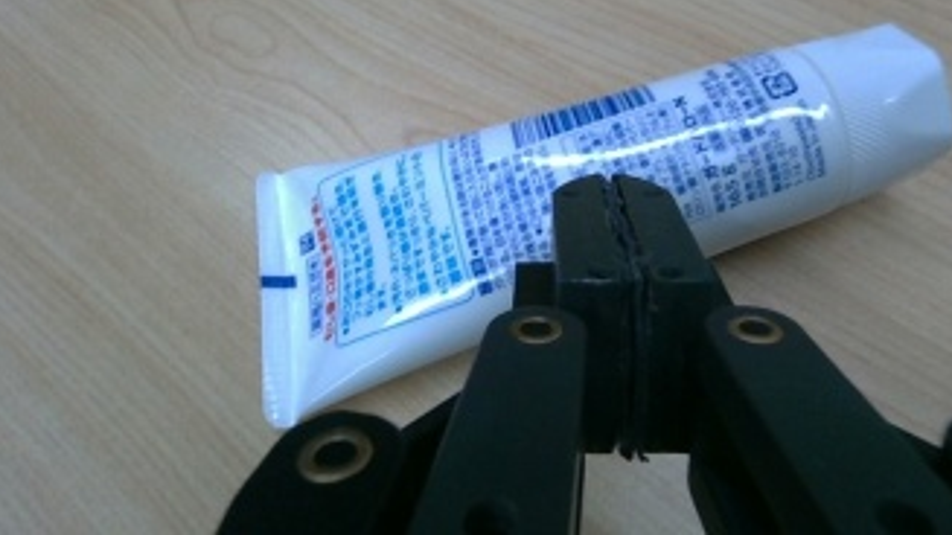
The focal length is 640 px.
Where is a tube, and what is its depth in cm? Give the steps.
Pixel: (781, 132)
Opposite edges: (263, 306), (920, 44)
Apparent size = sqrt((920 - 263)^2 + (306 - 44)^2) = 707 px
Physical size: about 15.1 cm
Depth = focal length * physical size / apparent size = 640 * 15.1 / 707 = 13.7 cm
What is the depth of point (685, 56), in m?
0.184
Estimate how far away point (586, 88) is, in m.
0.179
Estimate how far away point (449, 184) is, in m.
0.134
